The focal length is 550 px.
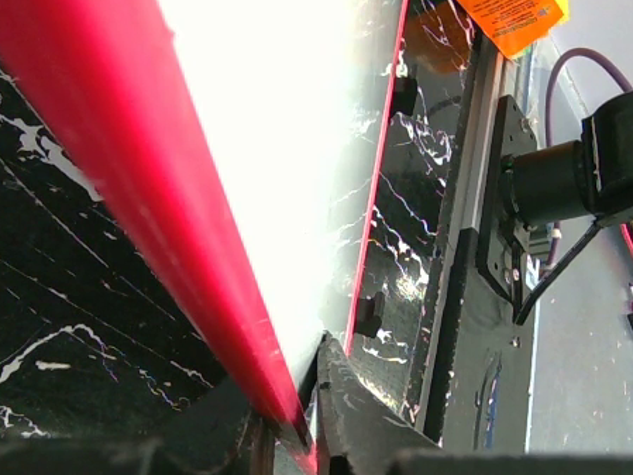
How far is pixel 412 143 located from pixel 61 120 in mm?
367

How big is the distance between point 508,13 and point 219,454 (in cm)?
49.4

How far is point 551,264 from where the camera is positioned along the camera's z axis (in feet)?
1.798

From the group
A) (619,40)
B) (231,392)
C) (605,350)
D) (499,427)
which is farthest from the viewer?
(619,40)

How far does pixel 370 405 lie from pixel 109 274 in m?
0.137

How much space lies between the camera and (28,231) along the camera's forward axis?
0.596ft

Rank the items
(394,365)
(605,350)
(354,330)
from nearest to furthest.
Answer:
(354,330) < (394,365) < (605,350)

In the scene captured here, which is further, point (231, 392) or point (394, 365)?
point (394, 365)

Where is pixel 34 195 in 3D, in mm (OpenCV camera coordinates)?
(-97, -14, 186)

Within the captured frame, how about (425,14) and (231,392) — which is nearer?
(231,392)

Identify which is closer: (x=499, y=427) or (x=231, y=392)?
(x=231, y=392)

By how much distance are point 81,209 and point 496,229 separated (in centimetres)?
33.1

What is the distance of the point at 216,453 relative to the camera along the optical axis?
0.235ft

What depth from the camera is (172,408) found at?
209 millimetres

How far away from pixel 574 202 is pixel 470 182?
0.273 ft

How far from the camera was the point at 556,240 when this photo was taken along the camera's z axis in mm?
555

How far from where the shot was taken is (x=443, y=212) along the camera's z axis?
409 millimetres

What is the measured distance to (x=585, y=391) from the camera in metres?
0.560

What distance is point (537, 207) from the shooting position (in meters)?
0.461

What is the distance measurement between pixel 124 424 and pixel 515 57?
0.500 meters

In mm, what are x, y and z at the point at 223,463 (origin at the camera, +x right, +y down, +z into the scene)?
(-12, 29, 68)

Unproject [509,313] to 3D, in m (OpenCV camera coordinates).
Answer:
(0.157, 0.062, 0.448)

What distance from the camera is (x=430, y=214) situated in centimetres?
39.5
